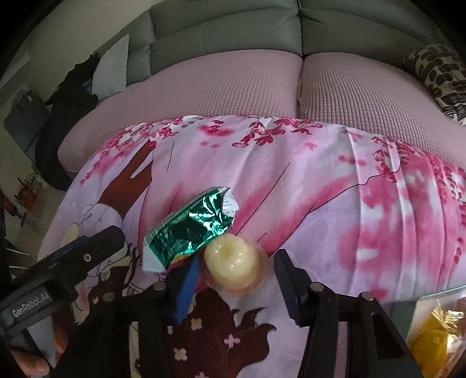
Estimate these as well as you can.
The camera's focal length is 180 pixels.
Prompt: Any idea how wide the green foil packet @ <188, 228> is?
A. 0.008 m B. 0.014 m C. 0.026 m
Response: C

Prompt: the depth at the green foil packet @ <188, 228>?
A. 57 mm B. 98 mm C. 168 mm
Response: B

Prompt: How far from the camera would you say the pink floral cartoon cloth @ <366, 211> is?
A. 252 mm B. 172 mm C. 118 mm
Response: C

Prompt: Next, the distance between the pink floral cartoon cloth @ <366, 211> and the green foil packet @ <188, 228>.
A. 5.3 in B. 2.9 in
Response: A

